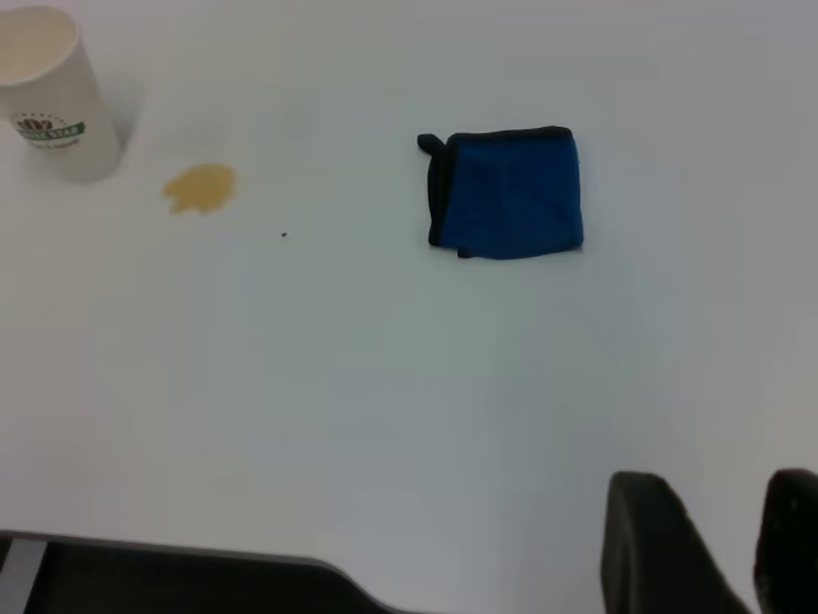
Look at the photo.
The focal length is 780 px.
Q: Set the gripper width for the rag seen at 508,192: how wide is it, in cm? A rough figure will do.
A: It's about 11 cm across.
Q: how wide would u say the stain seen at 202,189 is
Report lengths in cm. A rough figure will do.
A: It measures about 6 cm.
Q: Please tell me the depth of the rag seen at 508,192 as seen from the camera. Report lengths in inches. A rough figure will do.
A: Approximately 23 in.
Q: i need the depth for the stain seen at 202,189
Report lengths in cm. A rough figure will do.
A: Approximately 62 cm.
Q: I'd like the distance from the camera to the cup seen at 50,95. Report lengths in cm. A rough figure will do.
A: The depth is 54 cm.
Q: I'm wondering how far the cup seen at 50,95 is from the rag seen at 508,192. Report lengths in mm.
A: approx 332 mm
